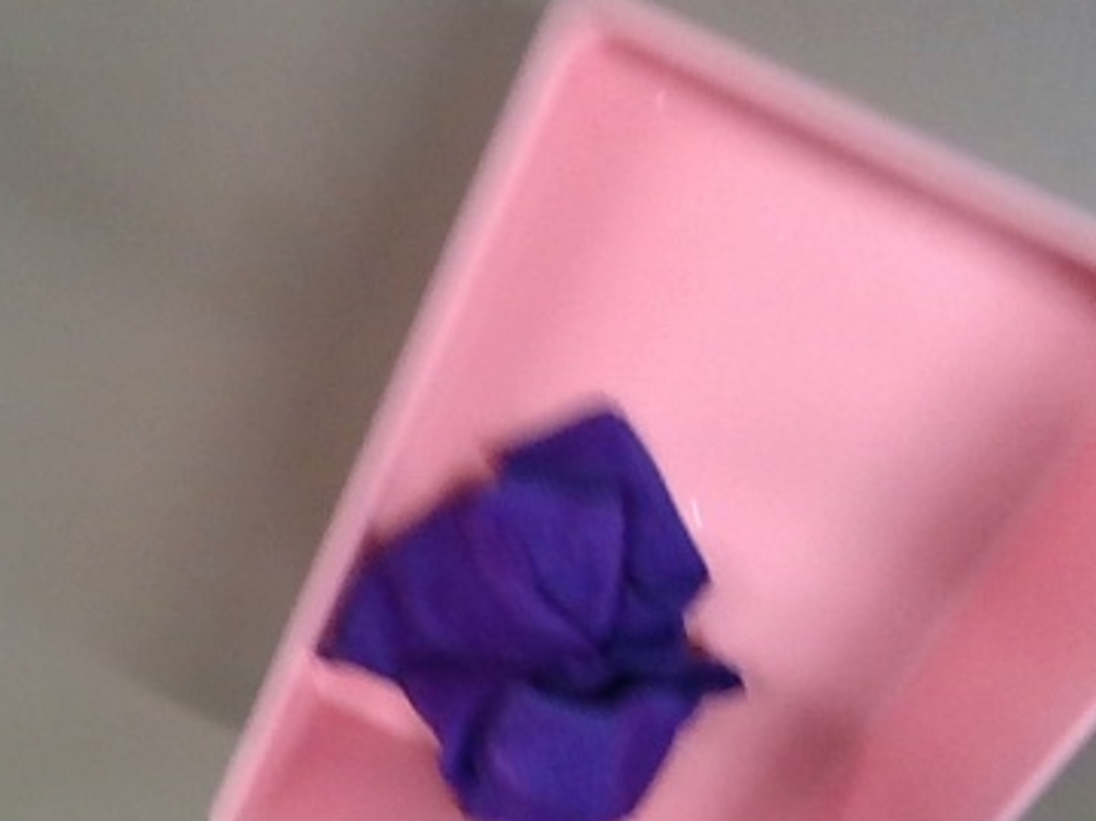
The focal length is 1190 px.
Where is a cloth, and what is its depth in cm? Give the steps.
Pixel: (538, 630)
Opposite edges: (440, 501), (669, 750)
Size in the image = √((669 − 440)² + (750 − 501)²) = 338 px
Actual size ≈ 13.6 cm
Depth = focal length × actual size / size in the image = 1190 × 13.6 / 338 = 47.9 cm
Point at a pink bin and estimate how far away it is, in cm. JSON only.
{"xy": [923, 401], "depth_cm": 43.9}
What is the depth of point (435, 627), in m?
0.50
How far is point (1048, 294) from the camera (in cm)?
41.7
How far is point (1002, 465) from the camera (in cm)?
44.6
